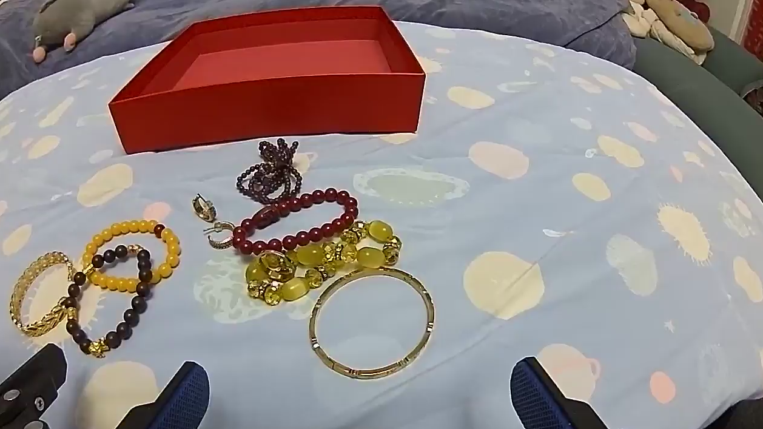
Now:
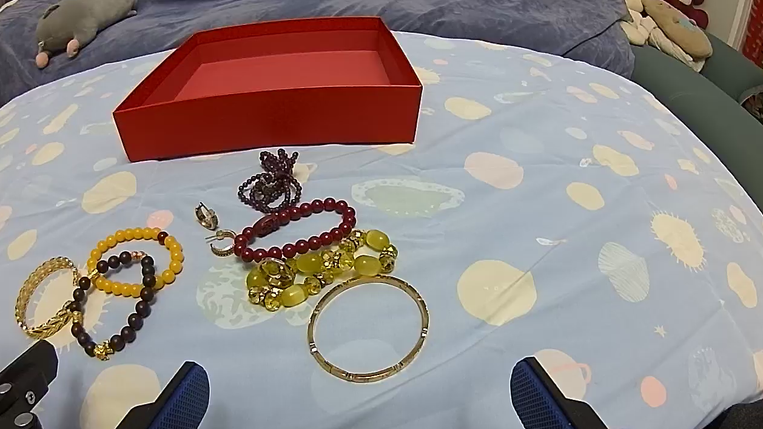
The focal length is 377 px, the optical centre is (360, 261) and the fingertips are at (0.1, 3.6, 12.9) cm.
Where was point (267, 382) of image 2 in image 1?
[267, 380]
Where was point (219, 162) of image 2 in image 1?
[217, 153]
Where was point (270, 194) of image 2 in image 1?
[270, 185]
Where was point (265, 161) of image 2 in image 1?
[265, 150]
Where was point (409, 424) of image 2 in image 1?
[415, 423]
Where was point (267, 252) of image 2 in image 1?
[266, 244]
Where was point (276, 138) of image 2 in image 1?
[275, 127]
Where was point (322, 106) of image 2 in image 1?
[322, 95]
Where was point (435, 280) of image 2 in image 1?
[441, 272]
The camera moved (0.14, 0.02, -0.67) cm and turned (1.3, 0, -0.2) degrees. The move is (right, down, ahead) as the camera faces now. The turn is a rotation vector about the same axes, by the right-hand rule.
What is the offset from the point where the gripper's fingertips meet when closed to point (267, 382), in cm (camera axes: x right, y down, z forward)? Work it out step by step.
Match in image 1: (267, 380)
Lens distortion: small
Corrected for the turn = (267, 380) rotated by (-1.3, 0, 0.2) degrees = (266, 389)
Shift in y = 389 - 382 = 7 px, too small to triangulate
Depth ≈ 15.8 cm
Right of the camera ≈ -4.1 cm
Down from the camera ≈ 5.4 cm
From the fingertips = (right, down, depth) - fingertips = (-4.1, 5.4, 15.8) - (0.1, 3.6, 12.9) = (-4.2, 1.8, 2.9) cm
Between the fingers? no
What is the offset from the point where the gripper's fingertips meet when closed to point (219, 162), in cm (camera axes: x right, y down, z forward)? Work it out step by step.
Match in image 1: (217, 153)
Lens distortion: small
Corrected for the turn = (217, 153) rotated by (-1.3, 0, 0.2) degrees = (218, 162)
Shift in x = 218 - 219 = -1 px, too small to triangulate
Depth ≈ 26.6 cm
Right of the camera ≈ -10.8 cm
Down from the camera ≈ -7.5 cm
From the fingertips = (right, down, depth) - fingertips = (-10.8, -7.5, 26.6) - (0.1, 3.6, 12.9) = (-10.9, -11.1, 13.7) cm
Between the fingers? no
